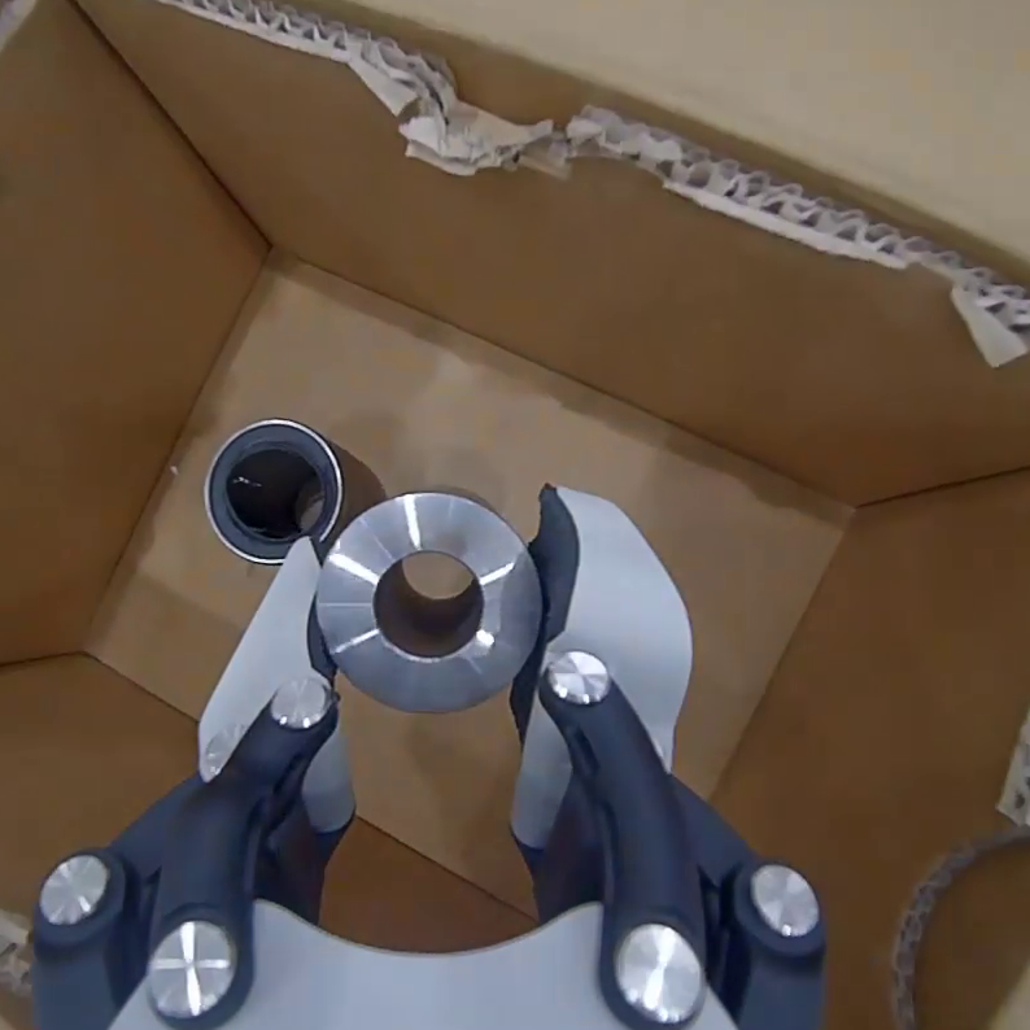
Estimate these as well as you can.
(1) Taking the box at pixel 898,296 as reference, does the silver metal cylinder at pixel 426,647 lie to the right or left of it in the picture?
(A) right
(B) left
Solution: (B) left
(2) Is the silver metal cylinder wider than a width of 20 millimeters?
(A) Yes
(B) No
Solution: (A) Yes
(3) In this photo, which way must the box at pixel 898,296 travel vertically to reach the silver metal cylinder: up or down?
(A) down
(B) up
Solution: (A) down
